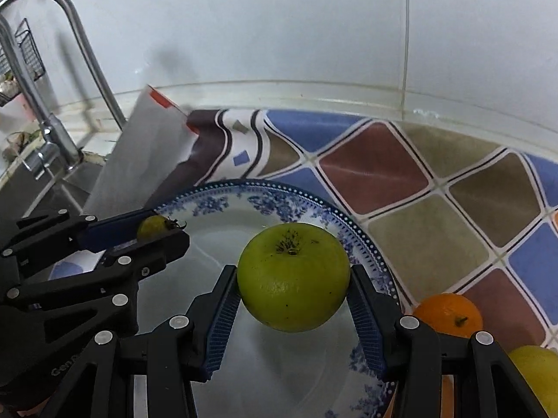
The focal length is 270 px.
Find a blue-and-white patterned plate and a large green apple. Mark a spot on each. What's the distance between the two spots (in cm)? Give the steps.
Blue-and-white patterned plate: pixel (293, 398), depth ≈ 10.9 cm
Large green apple: pixel (293, 271), depth ≈ 9.7 cm
Difference in the image plane ≈ 7.5 cm
Depth difference = 10.9 - 9.7 = 1.2 cm
Straight-line distance = sqrt(difference in the image plane^2 + depth difference^2) = sqrt(7.5^2 + 1.2^2) = 7.6 cm
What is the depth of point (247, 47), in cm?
20.7
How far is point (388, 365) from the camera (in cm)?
6.1
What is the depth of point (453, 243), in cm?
16.0
